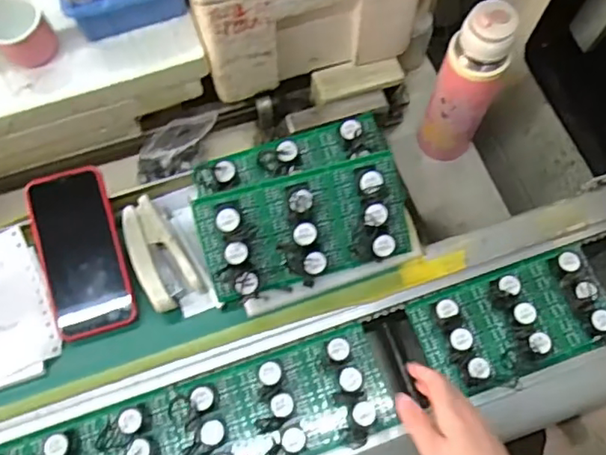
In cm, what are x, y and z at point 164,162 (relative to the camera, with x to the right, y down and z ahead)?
(-17.6, -8.3, 74.5)

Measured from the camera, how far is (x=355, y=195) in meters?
0.575

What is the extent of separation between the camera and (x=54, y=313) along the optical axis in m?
0.577

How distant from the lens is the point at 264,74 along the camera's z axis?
0.708 metres

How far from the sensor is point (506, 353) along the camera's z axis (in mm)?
579

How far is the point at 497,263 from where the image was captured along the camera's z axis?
2.007 feet

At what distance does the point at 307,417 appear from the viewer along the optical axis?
559 millimetres

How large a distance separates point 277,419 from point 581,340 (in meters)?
0.313

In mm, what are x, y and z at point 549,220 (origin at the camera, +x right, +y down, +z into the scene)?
(262, -8, 625)

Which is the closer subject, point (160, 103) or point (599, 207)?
point (599, 207)

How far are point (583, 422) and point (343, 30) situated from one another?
28.08 inches

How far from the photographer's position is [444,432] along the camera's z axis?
44.2 cm

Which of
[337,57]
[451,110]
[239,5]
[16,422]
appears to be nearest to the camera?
[16,422]

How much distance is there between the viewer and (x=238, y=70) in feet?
2.245

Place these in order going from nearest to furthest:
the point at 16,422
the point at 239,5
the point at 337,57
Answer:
the point at 16,422
the point at 239,5
the point at 337,57

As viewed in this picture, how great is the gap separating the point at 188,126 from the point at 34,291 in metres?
0.260

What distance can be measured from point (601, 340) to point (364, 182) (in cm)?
28.5

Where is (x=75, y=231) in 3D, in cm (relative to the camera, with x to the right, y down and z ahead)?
(-22.8, 0.4, 58.7)

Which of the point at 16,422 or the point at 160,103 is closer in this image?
the point at 16,422

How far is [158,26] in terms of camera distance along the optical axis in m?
0.676

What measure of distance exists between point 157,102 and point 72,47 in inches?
4.30

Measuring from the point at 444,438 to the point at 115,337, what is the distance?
327 mm
